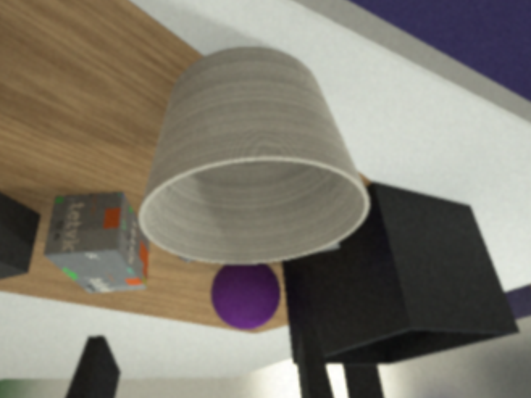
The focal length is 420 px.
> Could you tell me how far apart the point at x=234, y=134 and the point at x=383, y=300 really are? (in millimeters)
176
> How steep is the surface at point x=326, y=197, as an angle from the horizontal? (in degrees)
81
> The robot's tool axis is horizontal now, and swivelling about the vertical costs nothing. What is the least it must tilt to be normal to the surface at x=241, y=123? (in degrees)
9
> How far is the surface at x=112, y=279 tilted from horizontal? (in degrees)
0
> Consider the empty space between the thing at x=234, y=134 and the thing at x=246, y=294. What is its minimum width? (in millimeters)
141
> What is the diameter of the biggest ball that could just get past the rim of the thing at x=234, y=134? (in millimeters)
98
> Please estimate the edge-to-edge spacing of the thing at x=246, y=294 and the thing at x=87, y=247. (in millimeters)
68
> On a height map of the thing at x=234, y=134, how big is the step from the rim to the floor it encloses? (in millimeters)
62
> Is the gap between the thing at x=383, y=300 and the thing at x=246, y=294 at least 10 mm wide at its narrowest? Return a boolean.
False
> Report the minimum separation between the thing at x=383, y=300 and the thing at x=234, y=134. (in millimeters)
74
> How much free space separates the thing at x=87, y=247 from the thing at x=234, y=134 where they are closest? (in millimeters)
69
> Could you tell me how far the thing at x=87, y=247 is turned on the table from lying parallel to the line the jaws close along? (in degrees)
89
